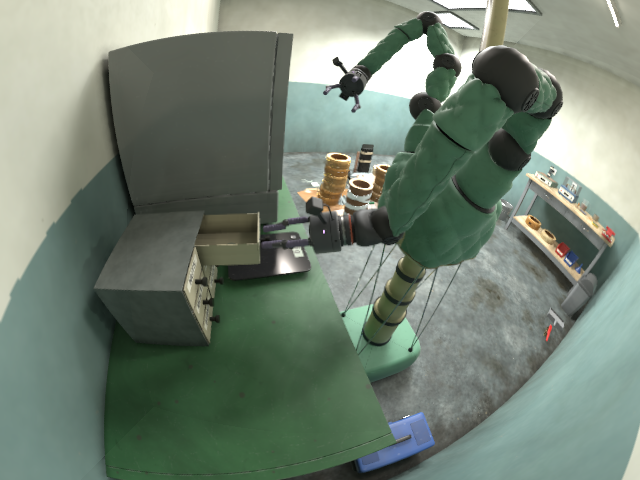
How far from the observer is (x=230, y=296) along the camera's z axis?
55.9 centimetres

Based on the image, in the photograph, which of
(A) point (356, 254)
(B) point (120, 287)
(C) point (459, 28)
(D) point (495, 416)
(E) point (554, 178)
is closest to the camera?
(B) point (120, 287)

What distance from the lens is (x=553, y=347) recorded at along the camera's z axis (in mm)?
1378

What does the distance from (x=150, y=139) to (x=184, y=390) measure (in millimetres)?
588

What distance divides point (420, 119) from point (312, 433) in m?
0.88

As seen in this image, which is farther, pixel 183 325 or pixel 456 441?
pixel 456 441

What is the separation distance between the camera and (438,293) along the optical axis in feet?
6.04

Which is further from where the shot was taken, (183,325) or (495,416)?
(495,416)

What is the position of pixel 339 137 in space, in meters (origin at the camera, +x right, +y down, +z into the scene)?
(0.338, -1.778, 4.014)

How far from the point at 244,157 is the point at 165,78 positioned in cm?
30.4

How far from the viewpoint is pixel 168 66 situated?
395 millimetres

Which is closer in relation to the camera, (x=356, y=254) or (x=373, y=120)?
(x=356, y=254)

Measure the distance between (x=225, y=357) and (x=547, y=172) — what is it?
14.045 ft

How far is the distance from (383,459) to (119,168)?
58.07 inches

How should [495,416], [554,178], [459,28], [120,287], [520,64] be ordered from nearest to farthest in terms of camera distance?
[520,64], [120,287], [495,416], [554,178], [459,28]

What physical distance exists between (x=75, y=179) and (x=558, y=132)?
4540 millimetres

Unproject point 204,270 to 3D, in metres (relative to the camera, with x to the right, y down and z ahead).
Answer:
(-0.240, 0.063, 0.472)

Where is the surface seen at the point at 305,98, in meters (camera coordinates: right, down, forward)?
(-0.226, -2.210, 3.409)

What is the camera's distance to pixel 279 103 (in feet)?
1.81

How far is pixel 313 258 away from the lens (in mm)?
699

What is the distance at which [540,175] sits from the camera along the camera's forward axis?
2.24 m

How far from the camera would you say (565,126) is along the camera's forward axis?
1954 mm

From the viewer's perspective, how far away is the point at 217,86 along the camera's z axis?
0.47 metres
